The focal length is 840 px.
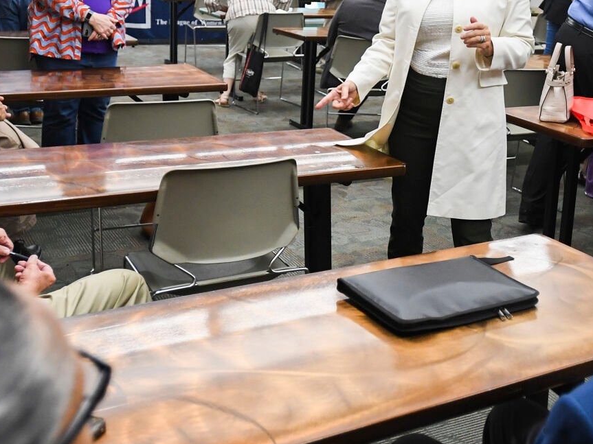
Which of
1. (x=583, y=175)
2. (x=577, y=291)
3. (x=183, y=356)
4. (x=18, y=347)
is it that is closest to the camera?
(x=18, y=347)

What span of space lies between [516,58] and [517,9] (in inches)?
6.8

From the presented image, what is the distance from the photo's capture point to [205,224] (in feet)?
8.10

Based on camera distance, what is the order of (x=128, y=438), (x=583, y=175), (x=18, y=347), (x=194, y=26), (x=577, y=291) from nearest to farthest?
(x=18, y=347) < (x=128, y=438) < (x=577, y=291) < (x=583, y=175) < (x=194, y=26)

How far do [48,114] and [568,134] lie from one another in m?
2.54

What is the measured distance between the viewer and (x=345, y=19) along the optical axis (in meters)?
5.75

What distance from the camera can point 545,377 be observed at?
1.42 meters

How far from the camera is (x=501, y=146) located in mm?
2895

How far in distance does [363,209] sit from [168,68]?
1310 millimetres

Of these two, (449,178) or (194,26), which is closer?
(449,178)

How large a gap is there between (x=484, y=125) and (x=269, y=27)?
4.23 meters

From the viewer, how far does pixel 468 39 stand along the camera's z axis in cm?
261

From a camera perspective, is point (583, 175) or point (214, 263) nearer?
point (214, 263)

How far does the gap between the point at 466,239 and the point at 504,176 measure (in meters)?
0.30

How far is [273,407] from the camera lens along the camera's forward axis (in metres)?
1.28

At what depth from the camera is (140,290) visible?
2401 millimetres

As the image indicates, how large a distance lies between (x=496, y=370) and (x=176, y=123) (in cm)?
238

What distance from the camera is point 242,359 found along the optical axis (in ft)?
4.67

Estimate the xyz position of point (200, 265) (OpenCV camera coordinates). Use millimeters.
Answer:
(-304, 140, 2709)

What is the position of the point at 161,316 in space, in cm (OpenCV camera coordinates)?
(-25, 18, 158)

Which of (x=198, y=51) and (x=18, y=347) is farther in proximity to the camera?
(x=198, y=51)

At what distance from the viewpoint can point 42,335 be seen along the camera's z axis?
1.89ft

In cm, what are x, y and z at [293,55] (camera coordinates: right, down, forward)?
(-2, -135, 682)
